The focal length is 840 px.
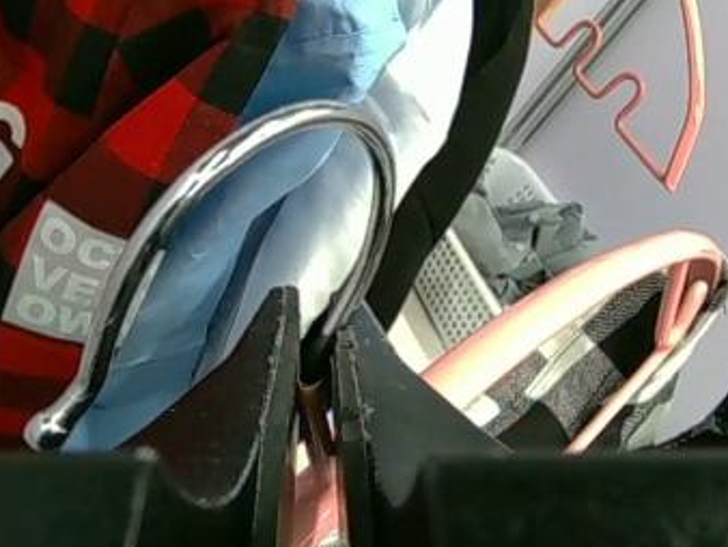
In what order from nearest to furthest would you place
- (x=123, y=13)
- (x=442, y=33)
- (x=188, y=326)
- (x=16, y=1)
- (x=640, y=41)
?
(x=123, y=13)
(x=16, y=1)
(x=442, y=33)
(x=188, y=326)
(x=640, y=41)

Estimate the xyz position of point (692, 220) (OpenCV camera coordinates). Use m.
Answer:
(0.373, -0.061, 0.964)

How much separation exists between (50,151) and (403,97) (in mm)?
158

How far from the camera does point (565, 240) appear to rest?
0.985 metres

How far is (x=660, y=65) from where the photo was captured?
3.291ft

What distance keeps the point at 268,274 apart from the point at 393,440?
1.196ft

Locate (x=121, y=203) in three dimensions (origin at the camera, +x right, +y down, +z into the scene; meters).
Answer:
(-0.088, -0.026, 0.301)

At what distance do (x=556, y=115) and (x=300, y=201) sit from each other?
0.764 meters

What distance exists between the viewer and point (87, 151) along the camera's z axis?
11.99 inches

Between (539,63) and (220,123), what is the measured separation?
87.2 cm

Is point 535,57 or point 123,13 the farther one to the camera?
point 535,57

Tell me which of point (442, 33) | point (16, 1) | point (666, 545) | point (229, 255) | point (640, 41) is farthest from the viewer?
point (640, 41)

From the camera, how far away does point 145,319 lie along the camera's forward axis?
0.438 m

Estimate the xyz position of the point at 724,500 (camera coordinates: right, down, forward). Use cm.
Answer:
(1.4, 0.9, 3.5)

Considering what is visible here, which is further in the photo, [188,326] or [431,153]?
[188,326]

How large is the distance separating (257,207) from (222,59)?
13.0 centimetres

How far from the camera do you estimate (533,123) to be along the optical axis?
3.699ft

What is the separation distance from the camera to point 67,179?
1.008 feet

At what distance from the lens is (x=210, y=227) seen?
15.33 inches

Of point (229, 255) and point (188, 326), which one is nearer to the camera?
point (229, 255)

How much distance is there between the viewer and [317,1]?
310mm

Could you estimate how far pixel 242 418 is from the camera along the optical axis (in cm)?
9.1

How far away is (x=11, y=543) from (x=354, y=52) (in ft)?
0.973
